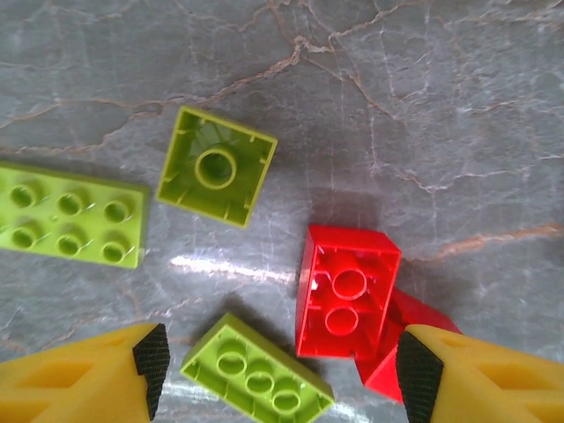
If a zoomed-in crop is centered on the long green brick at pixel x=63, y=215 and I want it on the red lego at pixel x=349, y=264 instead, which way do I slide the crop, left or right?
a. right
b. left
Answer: a
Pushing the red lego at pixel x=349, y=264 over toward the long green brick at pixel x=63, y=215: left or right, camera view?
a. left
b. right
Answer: a
